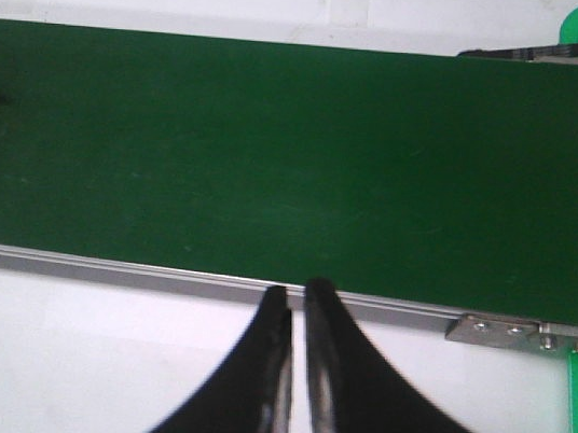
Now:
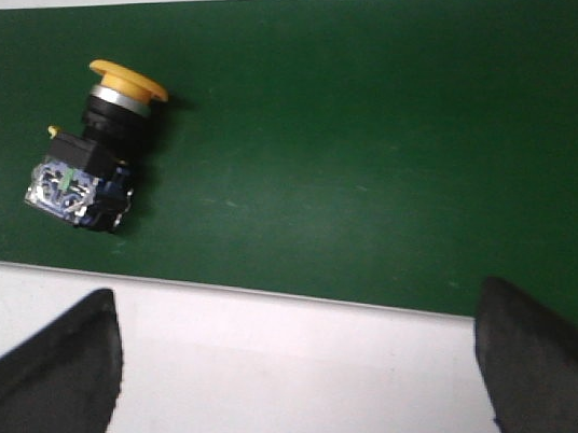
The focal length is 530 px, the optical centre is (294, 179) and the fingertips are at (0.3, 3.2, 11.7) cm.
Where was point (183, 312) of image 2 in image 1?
[93, 306]
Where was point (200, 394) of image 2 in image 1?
[100, 381]
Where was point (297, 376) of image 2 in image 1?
[196, 365]
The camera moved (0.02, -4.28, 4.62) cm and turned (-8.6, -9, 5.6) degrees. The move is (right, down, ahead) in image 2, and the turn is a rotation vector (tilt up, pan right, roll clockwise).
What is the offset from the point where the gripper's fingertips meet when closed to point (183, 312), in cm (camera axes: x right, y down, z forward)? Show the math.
Match in image 1: (93, 306)
Lens distortion: small
Without the rotation = (93, 306) rotated by (8.6, 9, -5.6) degrees = (196, 234)
Parallax in y = 234 - 312 = -78 px
Pixels from centre = 234 - 179 = 55 px
Depth = (focal length * move down - pixels from centre * move ahead) / parallax = (530 * (-4.28) - 55 * 4.62) / (-78) = (-2268.4 - 254.1) / (-78) = -2522.5 / (-78) = 32.3 cm
Right of the camera = (x - centre x) * depth / focal length = (183 - 294) * 32.3 / 530 = -6.8 cm
Down from the camera = (y - centre y) * depth / focal length = (312 - 179) * 32.3 / 530 = 8.1 cm
From the fingertips = (right, down, depth) - fingertips = (-6.8, 8.1, 32.3) - (0.3, 3.2, 11.7) = (-7.1, 4.9, 20.6) cm
Between the fingers? no
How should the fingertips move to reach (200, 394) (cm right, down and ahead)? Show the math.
Match in image 1: (100, 381)
Lens distortion: small
Without the rotation = (100, 381) rotated by (8.6, 9, -5.6) degrees = (211, 301)
Parallax in y = 301 - 394 = -93 px
Pixels from centre = 301 - 179 = 122 px
Depth = (focal length * move down - pixels from centre * move ahead) / parallax = (530 * (-4.28) - 122 * 4.62) / (-93) = (-2268.4 - 563.64) / (-93) = -2832.04 / (-93) = 30.5 cm
Right of the camera = (x - centre x) * depth / focal length = (200 - 294) * 30.5 / 530 = -5.4 cm
Down from the camera = (y - centre y) * depth / focal length = (394 - 179) * 30.5 / 530 = 12.4 cm
From the fingertips = (right, down, depth) - fingertips = (-5.4, 12.4, 30.5) - (0.3, 3.2, 11.7) = (-5.7, 9.2, 18.8) cm
Between the fingers? no
